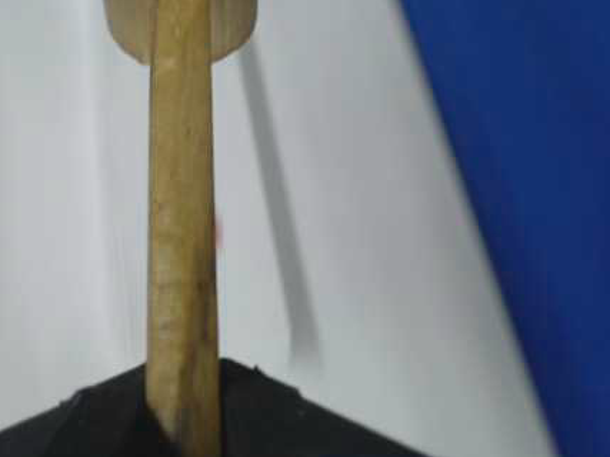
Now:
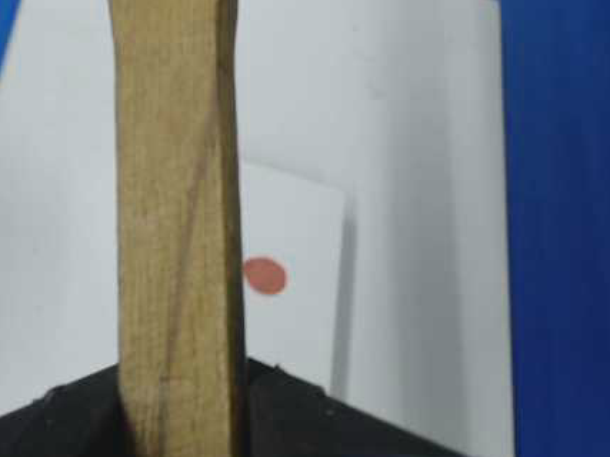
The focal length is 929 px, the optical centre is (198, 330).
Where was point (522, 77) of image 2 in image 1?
out of view
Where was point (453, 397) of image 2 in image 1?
[383, 61]
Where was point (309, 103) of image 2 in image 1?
out of view
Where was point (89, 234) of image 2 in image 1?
[33, 19]
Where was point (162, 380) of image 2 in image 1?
moved
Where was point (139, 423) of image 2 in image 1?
moved
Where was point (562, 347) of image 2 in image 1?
[471, 0]
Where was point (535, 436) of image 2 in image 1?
[464, 69]
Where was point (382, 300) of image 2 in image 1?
[300, 6]
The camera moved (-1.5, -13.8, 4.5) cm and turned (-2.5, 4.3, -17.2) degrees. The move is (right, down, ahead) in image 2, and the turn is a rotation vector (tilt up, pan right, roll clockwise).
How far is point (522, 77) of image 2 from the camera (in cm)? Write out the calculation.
Same point in image 1: out of view, so can't triangulate
Estimated depth ≈ 43.9 cm
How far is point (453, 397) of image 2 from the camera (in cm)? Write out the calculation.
Same point in image 1: (383, 61)
Lens distortion: small
Without the rotation = (383, 61) rotated by (2.5, -4.3, 17.2) degrees = (391, 78)
Parallax in y = 78 - 397 = -319 px
Pixels from centre = 78 - 330 = -252 px
Depth = (focal length · move down - pixels from centre · move ahead) / parallax = (929 · (-13.8) - (-252) · 4.5) / (-319) = (-12820.2 - (-1134)) / (-319) = -11686.2 / (-319) = 36.6 cm
